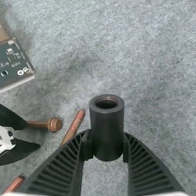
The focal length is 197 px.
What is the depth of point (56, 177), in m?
0.09
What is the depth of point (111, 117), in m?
0.11
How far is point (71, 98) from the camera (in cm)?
26.6
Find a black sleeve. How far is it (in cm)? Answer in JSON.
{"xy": [106, 119], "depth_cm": 10.8}
